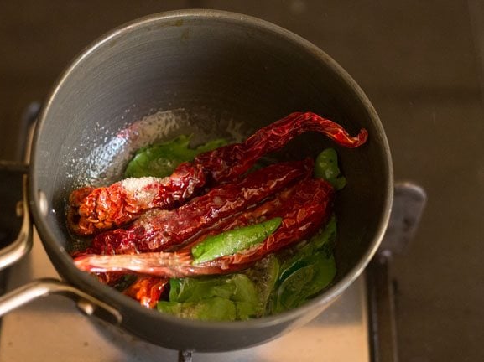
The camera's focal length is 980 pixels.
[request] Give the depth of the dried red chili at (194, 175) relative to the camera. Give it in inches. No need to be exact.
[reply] 12 inches
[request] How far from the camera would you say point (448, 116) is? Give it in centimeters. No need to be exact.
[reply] 38 centimeters
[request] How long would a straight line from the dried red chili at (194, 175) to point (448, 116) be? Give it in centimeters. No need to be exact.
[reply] 12 centimeters
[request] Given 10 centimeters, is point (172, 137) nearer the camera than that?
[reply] No
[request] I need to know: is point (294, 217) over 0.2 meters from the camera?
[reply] Yes
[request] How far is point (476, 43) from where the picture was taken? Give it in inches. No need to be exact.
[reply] 16 inches
